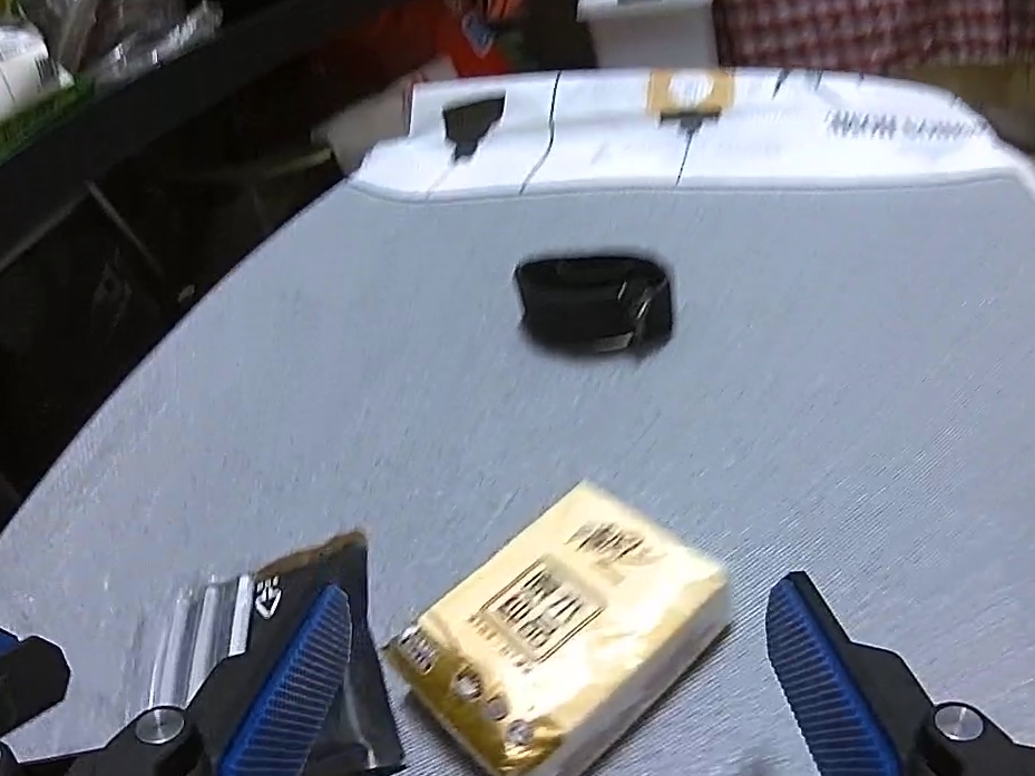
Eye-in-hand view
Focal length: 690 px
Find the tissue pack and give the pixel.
x=560, y=652
